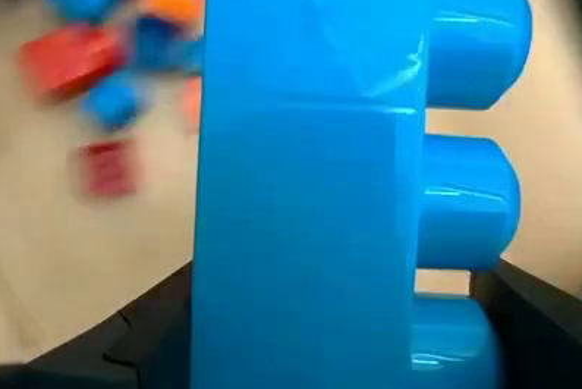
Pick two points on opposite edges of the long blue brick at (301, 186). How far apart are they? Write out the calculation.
Actual span ≈ 3.6 cm
Edge pixels: (199, 182), (421, 192)
Span in the image = √((421 − 199)² + (192 − 182)²) = 222 px
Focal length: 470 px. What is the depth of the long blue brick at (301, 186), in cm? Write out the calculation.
Distance = focal length × actual span / span in the image = 470 × 3.6 / 222 = 7.6 cm
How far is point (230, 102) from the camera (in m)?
0.07
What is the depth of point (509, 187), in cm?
8.2
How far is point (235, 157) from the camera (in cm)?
7.6
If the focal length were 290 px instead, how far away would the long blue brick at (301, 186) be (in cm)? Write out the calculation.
Distance = focal length × actual span / span in the image = 290 × 3.6 / 222 = 4.7 cm
